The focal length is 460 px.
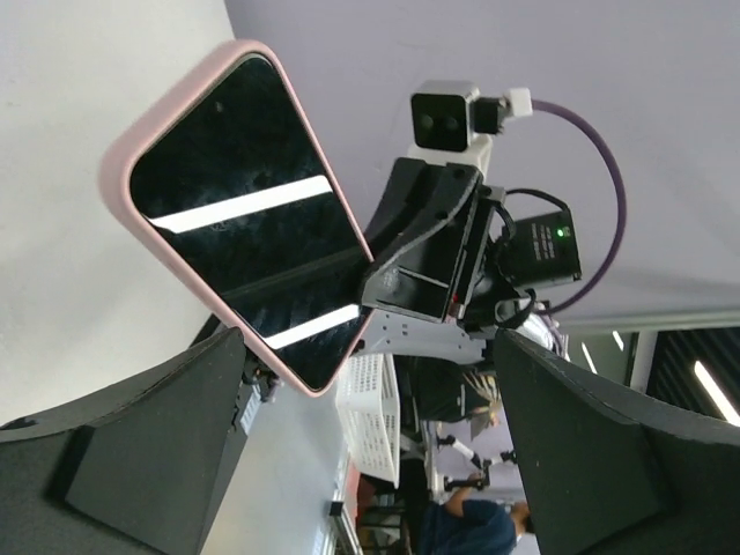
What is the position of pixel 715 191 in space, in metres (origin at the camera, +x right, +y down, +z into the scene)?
(0.564, -0.154, 0.739)

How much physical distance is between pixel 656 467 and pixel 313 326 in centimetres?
16.1

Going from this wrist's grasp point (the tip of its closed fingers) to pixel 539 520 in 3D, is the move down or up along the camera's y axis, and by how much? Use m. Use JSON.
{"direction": "down", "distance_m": 0.040}

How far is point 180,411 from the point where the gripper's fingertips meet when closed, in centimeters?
6.5

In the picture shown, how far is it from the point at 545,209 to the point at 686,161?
0.223m

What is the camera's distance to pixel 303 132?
0.558 ft

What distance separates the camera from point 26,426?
0.071 m

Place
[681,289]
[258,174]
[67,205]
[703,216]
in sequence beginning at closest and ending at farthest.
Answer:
[258,174] → [67,205] → [703,216] → [681,289]

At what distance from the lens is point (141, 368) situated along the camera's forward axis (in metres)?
0.408

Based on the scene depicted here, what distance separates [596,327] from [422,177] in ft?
2.520

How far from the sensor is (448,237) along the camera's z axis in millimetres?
280

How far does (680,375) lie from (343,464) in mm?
3850

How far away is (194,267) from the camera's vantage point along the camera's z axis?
0.151 metres

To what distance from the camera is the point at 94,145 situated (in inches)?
14.52

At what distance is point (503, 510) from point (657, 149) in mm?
2652

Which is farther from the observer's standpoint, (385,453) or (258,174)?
(385,453)

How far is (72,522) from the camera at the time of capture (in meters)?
0.067

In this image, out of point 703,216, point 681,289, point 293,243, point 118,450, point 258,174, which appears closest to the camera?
point 118,450

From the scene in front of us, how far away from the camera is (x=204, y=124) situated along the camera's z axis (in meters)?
0.139

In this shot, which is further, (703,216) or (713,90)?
(703,216)

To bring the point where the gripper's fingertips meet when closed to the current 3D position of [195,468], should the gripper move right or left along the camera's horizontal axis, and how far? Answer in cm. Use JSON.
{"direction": "left", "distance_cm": 4.1}

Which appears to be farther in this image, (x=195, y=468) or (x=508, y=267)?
(x=508, y=267)

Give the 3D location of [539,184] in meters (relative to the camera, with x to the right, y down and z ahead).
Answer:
(0.283, -0.170, 0.769)

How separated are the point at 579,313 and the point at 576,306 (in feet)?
0.065

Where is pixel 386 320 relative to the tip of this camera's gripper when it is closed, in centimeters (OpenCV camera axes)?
(2.0, 2.9, 43.8)

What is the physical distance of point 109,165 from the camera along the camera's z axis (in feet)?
0.412

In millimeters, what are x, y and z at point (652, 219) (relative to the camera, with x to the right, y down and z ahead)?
(485, -114, 779)
